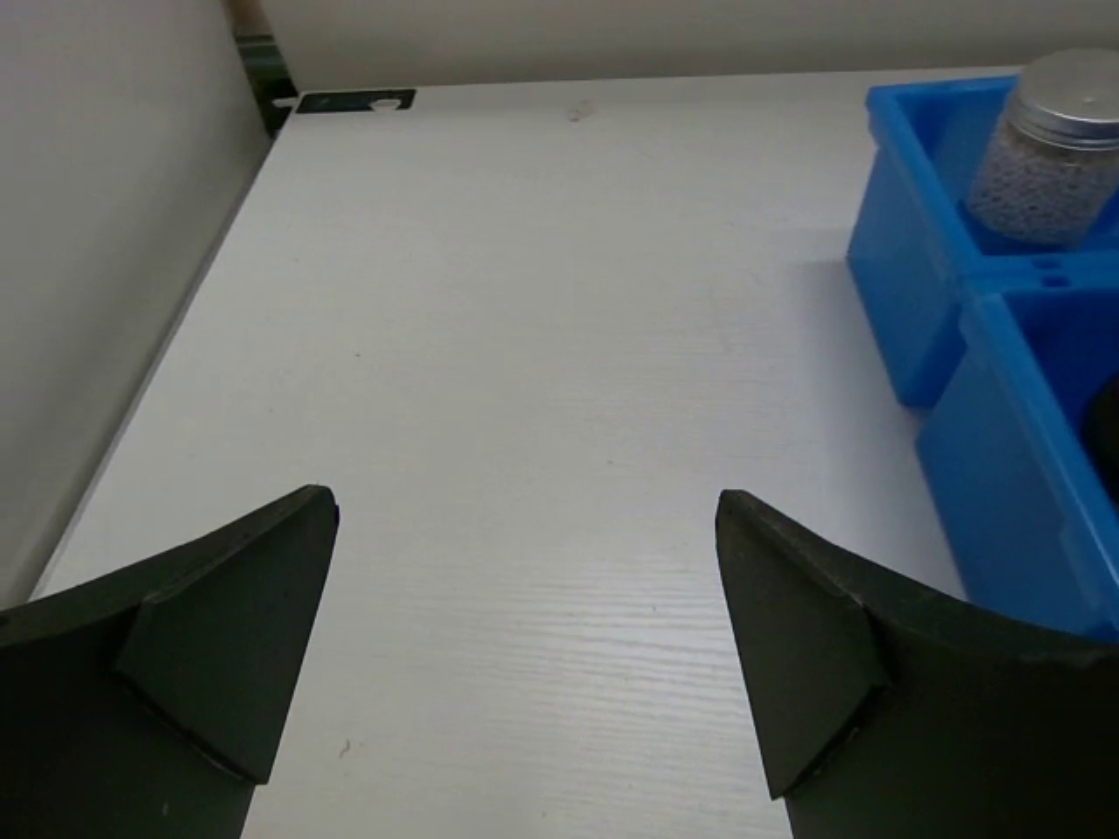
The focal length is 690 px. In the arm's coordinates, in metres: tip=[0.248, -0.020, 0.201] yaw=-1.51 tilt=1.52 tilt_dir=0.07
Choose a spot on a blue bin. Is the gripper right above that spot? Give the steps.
Blue bin: at (1023, 506)
Going straight down, the gripper lands at: (561, 722)
Gap right in the picture ~ 0.189 m
Gap up in the picture ~ 0.063 m
Picture right, in the arm's axes = (cos(yaw), sin(yaw)) = (cos(-1.51), sin(-1.51)) = (0.061, -0.998)
Picture up, in the arm's axes = (-sin(yaw), cos(yaw)) = (0.998, 0.061)
Move = gap right * picture right + gap up * picture up = 0.189 * (0.061, -0.998) + 0.063 * (0.998, 0.061) = (0.074, -0.185) m
Goal = tip + move = (0.248, -0.020) + (0.074, -0.185) = (0.322, -0.205) m
Distance to move = sqrt(0.074**2 + (-0.185)**2) = 0.199 m
Lined up (within 0.02 m)? 0.199 >= 0.02, so no
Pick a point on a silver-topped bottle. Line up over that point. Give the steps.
Silver-topped bottle: at (1046, 179)
Going straight down, the gripper lands at: (561, 722)
Gap right in the picture ~ 0.227 m
Gap up in the picture ~ 0.201 m
Picture right, in the arm's axes = (cos(yaw), sin(yaw)) = (cos(-1.51), sin(-1.51)) = (0.061, -0.998)
Picture up, in the arm's axes = (-sin(yaw), cos(yaw)) = (0.998, 0.061)
Move = gap right * picture right + gap up * picture up = 0.227 * (0.061, -0.998) + 0.201 * (0.998, 0.061) = (0.214, -0.214) m
Goal = tip + move = (0.248, -0.020) + (0.214, -0.214) = (0.462, -0.234) m
Distance to move = sqrt(0.214**2 + (-0.214)**2) = 0.303 m
Lined up before the move (within 0.02 m)? 0.303 >= 0.02, so no
